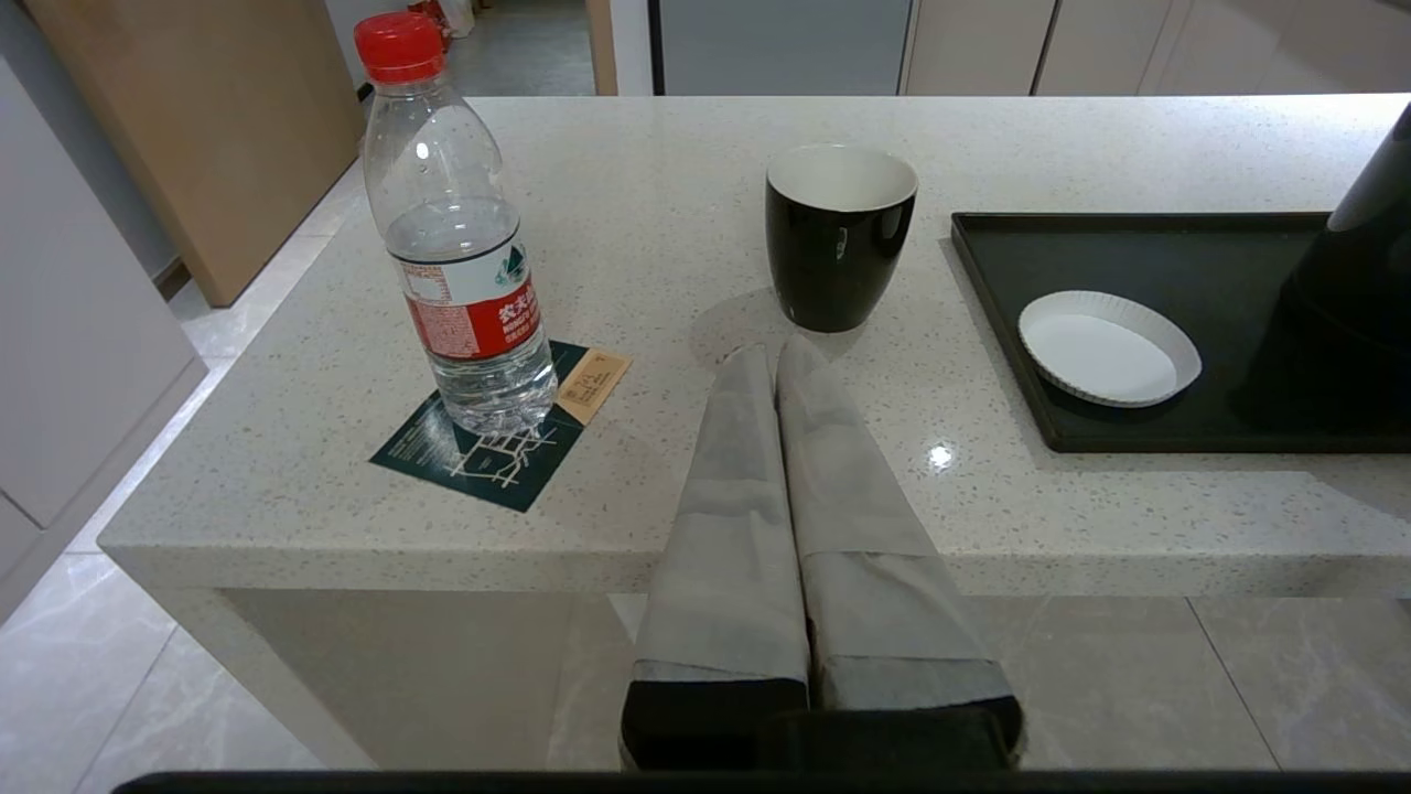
The mug measures 8.3cm across.
The estimate for the length of the mug is 12.3cm.
Of the bottle seen at x=443, y=213 and the mug, the lower depth value goes to the bottle.
